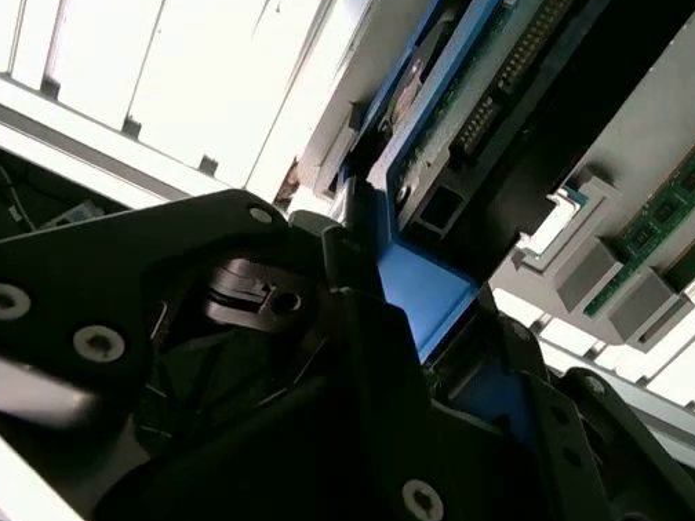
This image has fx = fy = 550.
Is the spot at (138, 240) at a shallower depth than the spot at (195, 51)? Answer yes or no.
yes
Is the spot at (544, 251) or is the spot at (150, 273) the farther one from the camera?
the spot at (544, 251)
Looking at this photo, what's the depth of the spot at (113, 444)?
0.067 metres
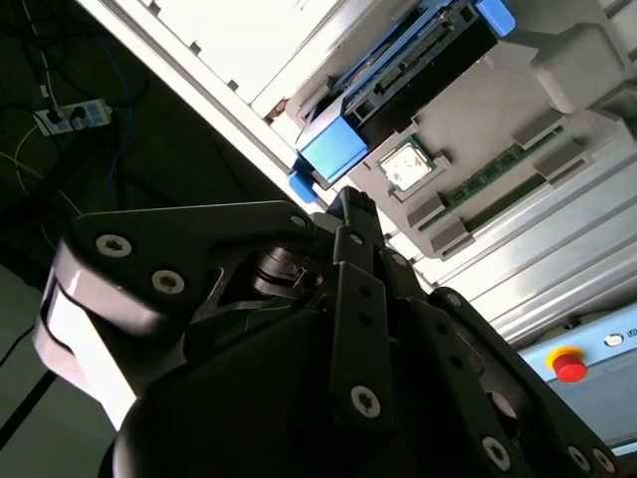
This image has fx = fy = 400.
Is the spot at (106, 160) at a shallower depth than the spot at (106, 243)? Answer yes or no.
no
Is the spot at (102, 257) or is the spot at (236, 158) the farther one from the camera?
the spot at (236, 158)
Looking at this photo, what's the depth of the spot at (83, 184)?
1.300 metres
